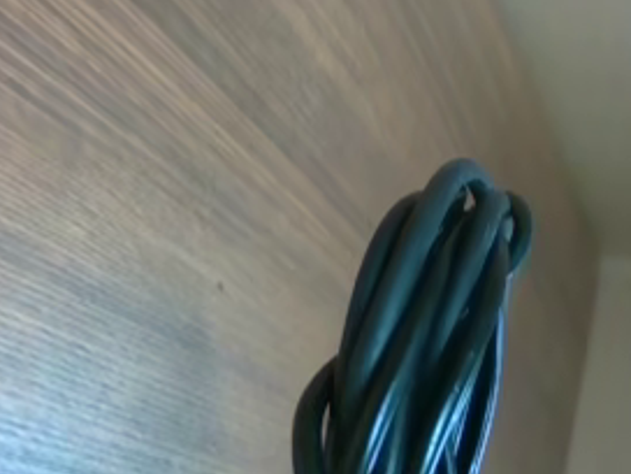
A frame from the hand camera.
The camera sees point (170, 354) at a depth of 29.8cm.
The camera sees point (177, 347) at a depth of 30.0cm.
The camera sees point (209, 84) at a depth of 30.8cm.
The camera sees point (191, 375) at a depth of 30.7cm.
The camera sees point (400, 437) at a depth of 8.5cm.
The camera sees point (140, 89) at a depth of 27.7cm.
